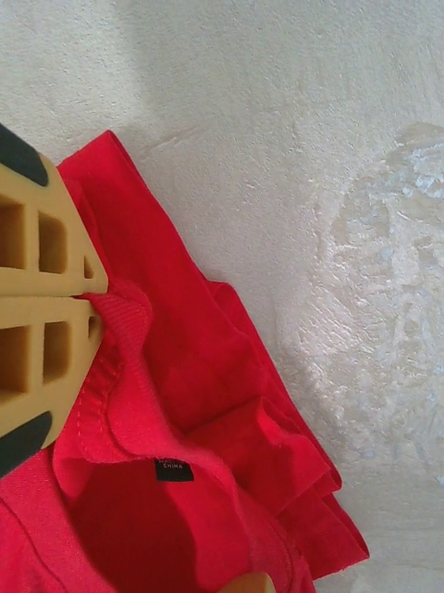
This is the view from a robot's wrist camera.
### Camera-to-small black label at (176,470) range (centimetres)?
Its depth is about 13.2cm.

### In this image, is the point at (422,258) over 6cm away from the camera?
Yes.

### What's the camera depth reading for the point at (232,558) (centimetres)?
Maybe 14.8cm.

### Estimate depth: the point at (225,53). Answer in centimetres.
Approximately 13.1cm.

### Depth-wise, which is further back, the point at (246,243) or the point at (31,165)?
That would be the point at (246,243).

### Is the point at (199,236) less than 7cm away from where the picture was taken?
No.

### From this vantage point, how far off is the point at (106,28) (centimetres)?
About 12.6cm.

